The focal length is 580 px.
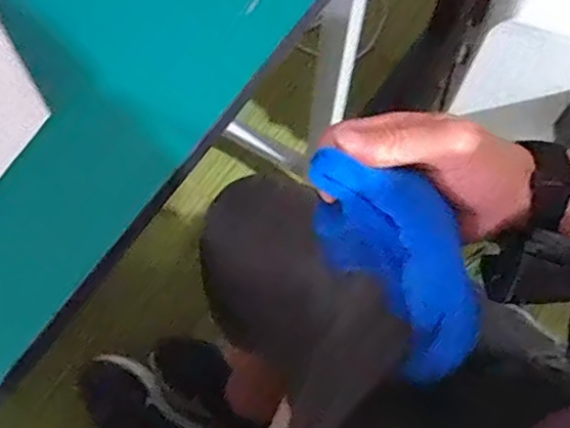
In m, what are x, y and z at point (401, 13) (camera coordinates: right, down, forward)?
(0.241, -0.413, 1.204)

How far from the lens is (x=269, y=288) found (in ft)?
1.79

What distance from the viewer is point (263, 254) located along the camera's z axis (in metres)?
0.54

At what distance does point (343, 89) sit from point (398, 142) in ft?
1.43

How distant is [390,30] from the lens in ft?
4.02

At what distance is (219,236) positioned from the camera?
1.769 ft

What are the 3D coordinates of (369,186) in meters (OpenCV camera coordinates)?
(0.048, -0.015, 0.329)

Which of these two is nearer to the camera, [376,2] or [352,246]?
[352,246]

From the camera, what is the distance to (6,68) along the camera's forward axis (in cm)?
29.0

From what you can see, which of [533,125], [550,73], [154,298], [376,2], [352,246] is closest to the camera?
[352,246]

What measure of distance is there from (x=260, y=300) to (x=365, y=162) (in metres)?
0.25

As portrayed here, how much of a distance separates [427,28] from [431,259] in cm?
98.6

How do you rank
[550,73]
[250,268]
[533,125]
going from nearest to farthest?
[250,268], [550,73], [533,125]

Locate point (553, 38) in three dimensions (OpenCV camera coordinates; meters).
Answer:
(0.305, -0.199, 0.663)

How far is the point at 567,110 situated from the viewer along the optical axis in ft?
2.46

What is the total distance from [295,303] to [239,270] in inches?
2.36

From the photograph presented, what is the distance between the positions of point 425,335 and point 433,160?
108 millimetres

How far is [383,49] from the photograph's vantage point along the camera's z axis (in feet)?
4.07

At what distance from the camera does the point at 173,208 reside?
42.64 inches

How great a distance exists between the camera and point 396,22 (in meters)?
1.22

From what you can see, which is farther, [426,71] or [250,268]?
[426,71]

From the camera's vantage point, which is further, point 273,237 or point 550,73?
point 550,73

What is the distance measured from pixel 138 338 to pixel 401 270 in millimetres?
775
